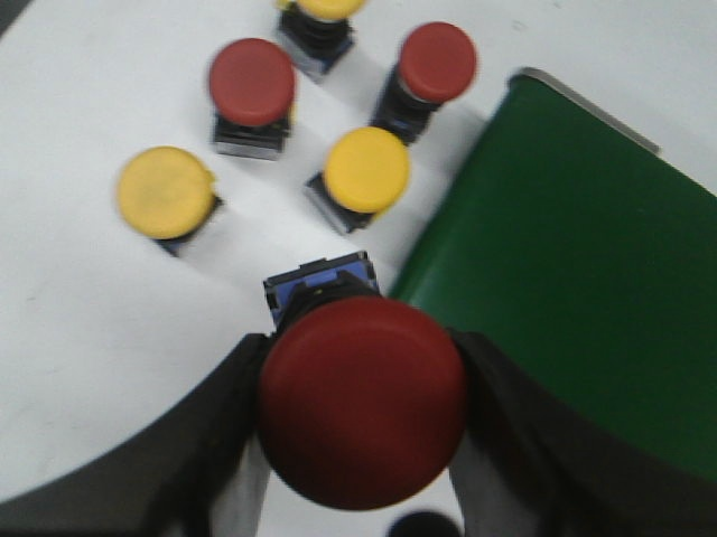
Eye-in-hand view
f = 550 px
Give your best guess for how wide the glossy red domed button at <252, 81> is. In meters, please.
0.036 m.
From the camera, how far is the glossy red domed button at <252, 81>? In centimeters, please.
23.3 cm.
